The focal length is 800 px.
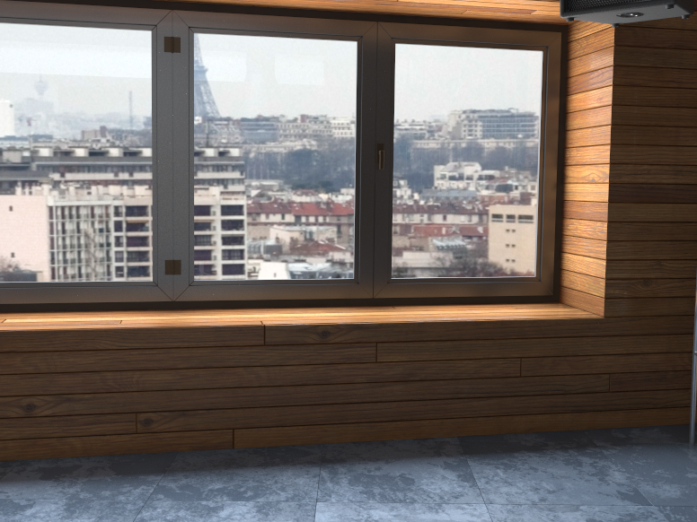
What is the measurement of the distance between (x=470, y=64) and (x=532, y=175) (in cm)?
65

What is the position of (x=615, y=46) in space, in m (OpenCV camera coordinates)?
(1.21, -0.97, 3.57)

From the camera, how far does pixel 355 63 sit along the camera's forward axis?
383cm

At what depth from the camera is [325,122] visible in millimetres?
3827

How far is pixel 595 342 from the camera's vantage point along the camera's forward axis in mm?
3693

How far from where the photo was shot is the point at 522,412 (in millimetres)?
3655

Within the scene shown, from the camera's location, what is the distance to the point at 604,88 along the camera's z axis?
365 cm

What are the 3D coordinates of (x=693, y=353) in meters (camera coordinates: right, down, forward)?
(1.51, 0.41, 3.48)

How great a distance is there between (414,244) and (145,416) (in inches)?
59.9

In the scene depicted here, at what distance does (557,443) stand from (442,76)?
182 cm

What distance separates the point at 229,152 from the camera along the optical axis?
148 inches

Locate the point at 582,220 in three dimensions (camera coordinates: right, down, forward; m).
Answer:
(1.15, -0.20, 3.88)

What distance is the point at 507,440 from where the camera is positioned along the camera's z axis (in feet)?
11.7

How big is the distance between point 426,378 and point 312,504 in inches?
36.4

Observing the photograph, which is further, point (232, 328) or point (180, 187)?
point (180, 187)

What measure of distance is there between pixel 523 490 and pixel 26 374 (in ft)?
6.56

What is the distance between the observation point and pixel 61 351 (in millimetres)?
3245

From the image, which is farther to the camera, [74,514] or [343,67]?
[343,67]

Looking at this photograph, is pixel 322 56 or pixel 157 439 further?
pixel 322 56

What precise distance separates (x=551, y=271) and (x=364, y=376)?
124 cm

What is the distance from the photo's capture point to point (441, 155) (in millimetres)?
3954

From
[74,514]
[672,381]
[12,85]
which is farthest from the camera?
[672,381]

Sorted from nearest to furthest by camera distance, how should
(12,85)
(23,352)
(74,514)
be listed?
(74,514)
(23,352)
(12,85)
